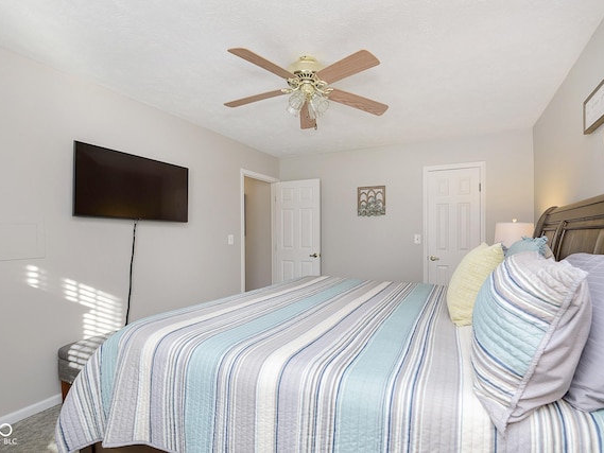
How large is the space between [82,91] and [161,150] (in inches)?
29.8

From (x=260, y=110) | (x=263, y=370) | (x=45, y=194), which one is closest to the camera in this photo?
(x=263, y=370)

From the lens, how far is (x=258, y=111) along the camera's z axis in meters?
2.99

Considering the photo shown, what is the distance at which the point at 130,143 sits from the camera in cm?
271

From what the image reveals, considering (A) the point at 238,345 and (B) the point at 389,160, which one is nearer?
(A) the point at 238,345

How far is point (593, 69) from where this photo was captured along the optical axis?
70.6 inches

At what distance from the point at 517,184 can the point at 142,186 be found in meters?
3.98

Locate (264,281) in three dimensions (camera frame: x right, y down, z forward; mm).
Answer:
(-583, 874, 4829)

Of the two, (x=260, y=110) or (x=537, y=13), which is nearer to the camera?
(x=537, y=13)

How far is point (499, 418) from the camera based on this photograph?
2.49 feet

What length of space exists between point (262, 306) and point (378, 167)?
297 centimetres

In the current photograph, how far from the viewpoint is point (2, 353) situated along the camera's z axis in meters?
1.96

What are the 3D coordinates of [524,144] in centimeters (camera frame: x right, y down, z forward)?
(256, -94, 344)

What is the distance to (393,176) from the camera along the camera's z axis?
4.06 m

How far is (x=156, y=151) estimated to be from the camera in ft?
9.67

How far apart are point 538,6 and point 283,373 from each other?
2174 millimetres

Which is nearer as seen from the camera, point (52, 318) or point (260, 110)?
point (52, 318)

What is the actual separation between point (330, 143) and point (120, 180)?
249cm

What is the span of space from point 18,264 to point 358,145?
11.8ft

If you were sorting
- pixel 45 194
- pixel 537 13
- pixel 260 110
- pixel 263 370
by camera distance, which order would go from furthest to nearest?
pixel 260 110
pixel 45 194
pixel 537 13
pixel 263 370

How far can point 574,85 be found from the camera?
2098 millimetres

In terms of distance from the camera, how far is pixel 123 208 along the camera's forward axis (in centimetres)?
257

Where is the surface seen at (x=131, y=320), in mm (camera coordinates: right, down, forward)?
(-1500, 831, 2709)
